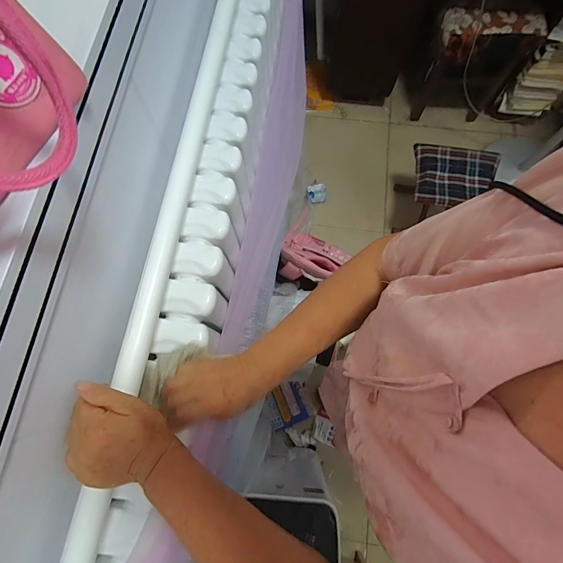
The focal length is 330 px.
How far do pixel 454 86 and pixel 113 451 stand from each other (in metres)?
1.84

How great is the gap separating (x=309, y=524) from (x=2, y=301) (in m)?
0.72

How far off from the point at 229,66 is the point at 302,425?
1181 millimetres

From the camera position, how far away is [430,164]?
1274 mm

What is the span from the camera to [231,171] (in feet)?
1.77

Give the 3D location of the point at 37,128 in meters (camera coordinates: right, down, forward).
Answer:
(-0.199, -0.125, 0.272)

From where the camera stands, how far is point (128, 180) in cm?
44.6

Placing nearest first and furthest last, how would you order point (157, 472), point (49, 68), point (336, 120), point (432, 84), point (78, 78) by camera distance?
point (49, 68) < point (78, 78) < point (157, 472) < point (432, 84) < point (336, 120)

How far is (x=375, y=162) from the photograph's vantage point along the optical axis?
1626 millimetres

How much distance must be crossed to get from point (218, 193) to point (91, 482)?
401 mm

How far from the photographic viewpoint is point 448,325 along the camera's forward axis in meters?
0.24

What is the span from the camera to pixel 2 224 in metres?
0.27

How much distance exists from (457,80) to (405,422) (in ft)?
5.59

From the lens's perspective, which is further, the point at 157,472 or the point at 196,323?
the point at 196,323

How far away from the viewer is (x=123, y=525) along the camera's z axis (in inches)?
15.79

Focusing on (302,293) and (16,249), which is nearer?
(16,249)

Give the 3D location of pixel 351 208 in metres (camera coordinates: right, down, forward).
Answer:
(0.327, -0.340, 1.545)

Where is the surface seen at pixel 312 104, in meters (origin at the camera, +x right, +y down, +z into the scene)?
(0.162, -0.920, 1.729)

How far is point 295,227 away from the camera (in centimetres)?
142.7

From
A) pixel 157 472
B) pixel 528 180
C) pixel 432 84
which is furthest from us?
pixel 432 84

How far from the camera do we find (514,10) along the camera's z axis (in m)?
1.26

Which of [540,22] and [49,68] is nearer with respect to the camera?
[49,68]

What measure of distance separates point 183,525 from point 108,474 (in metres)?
0.09
